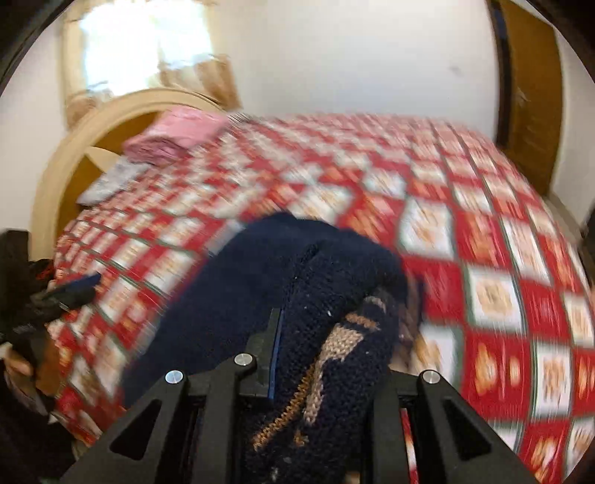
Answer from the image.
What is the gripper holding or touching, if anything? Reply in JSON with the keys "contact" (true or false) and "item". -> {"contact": true, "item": "dark navy knitted fabric"}
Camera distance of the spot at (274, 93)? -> About 170.7 cm
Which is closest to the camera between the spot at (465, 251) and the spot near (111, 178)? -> The spot at (465, 251)
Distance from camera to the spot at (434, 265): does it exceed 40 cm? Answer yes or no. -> No
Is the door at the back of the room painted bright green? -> No, it's brown.
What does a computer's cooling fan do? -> It moves air through the computer to carry heat away from its parts.
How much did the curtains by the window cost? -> I can't tell their price from a photo.
